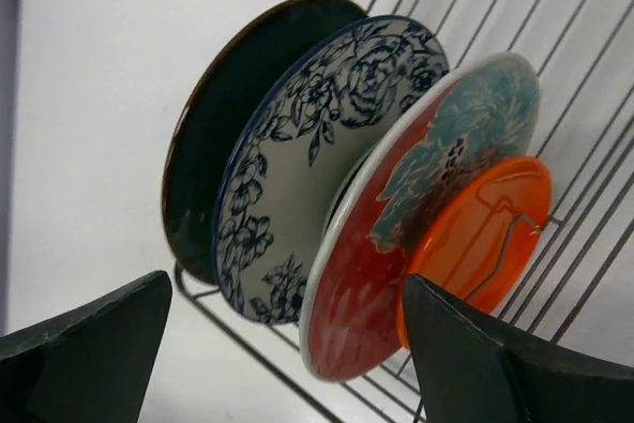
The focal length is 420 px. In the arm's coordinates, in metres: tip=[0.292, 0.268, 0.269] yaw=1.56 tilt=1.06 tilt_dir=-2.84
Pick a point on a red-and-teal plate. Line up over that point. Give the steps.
Red-and-teal plate: pixel (377, 287)
Spot straight below the gripper: (386, 281)
Offset right in the picture ≈ -0.006 m
Offset up in the picture ≈ -0.004 m
Picture right, in the arm's axes = (cos(yaw), sin(yaw)) = (cos(1.56), sin(1.56)) = (0.011, 1.000)
Picture up, in the arm's axes = (-sin(yaw), cos(yaw)) = (-1.000, 0.011)
Move = offset right × picture right + offset up × picture up = -0.006 × (0.011, 1.000) + (-0.004) × (-1.000, 0.011) = (0.004, -0.006) m
Target = tip + move = (0.292, 0.268) + (0.004, -0.006) = (0.296, 0.262) m
Distance to move = √(0.004² + (-0.006)²) = 0.007 m
Already lined up (within 0.02 m)? 0.007 < 0.02, so yes
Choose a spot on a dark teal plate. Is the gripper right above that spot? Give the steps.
Dark teal plate: pixel (229, 126)
Spot straight below the gripper: (386, 281)
Offset right in the picture ≈ -0.059 m
Offset up in the picture ≈ 0.080 m
Picture right, in the arm's axes = (cos(yaw), sin(yaw)) = (cos(1.56), sin(1.56)) = (0.011, 1.000)
Picture up, in the arm's axes = (-sin(yaw), cos(yaw)) = (-1.000, 0.011)
Move = offset right × picture right + offset up × picture up = -0.059 × (0.011, 1.000) + 0.080 × (-1.000, 0.011) = (-0.081, -0.058) m
Target = tip + move = (0.292, 0.268) + (-0.081, -0.058) = (0.211, 0.210) m
Distance to move = √((-0.081)² + (-0.058)²) = 0.100 m
Lined up (within 0.02 m)? 0.100 ≥ 0.02, so no
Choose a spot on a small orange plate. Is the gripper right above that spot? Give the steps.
Small orange plate: pixel (484, 239)
Spot straight below the gripper: (386, 281)
Offset right in the picture ≈ 0.052 m
Offset up in the picture ≈ 0.025 m
Picture right, in the arm's axes = (cos(yaw), sin(yaw)) = (cos(1.56), sin(1.56)) = (0.011, 1.000)
Picture up, in the arm's axes = (-sin(yaw), cos(yaw)) = (-1.000, 0.011)
Move = offset right × picture right + offset up × picture up = 0.052 × (0.011, 1.000) + 0.025 × (-1.000, 0.011) = (-0.024, 0.052) m
Target = tip + move = (0.292, 0.268) + (-0.024, 0.052) = (0.268, 0.320) m
Distance to move = √((-0.024)² + 0.052²) = 0.057 m
Lined up (within 0.02 m)? 0.057 ≥ 0.02, so no
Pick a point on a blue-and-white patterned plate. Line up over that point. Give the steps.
Blue-and-white patterned plate: pixel (291, 169)
Spot straight below the gripper: (386, 281)
Offset right in the picture ≈ -0.044 m
Offset up in the picture ≈ 0.065 m
Picture right, in the arm's axes = (cos(yaw), sin(yaw)) = (cos(1.56), sin(1.56)) = (0.011, 1.000)
Picture up, in the arm's axes = (-sin(yaw), cos(yaw)) = (-1.000, 0.011)
Move = offset right × picture right + offset up × picture up = -0.044 × (0.011, 1.000) + 0.065 × (-1.000, 0.011) = (-0.065, -0.043) m
Target = tip + move = (0.292, 0.268) + (-0.065, -0.043) = (0.227, 0.225) m
Distance to move = √((-0.065)² + (-0.043)²) = 0.078 m
Already lined up (within 0.02 m)? 0.078 ≥ 0.02, so no
